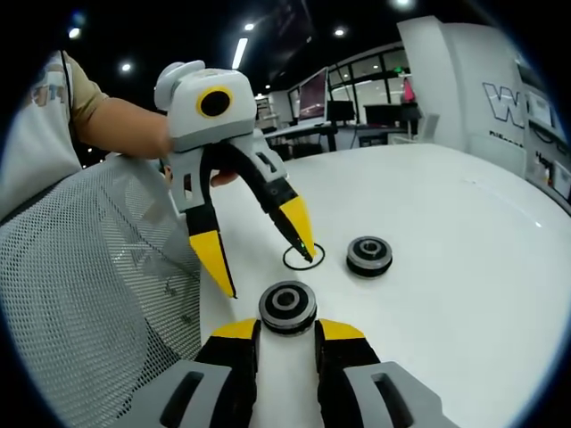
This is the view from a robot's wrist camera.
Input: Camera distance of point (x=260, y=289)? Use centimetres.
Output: 16.3 cm
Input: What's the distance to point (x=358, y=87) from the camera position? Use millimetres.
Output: 2995 mm
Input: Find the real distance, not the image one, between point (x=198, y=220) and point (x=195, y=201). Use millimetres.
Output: 15 mm
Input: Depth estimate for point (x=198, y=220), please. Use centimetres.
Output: 12.0 cm
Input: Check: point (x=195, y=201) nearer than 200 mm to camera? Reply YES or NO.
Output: YES
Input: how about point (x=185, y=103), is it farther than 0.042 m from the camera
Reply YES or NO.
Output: YES
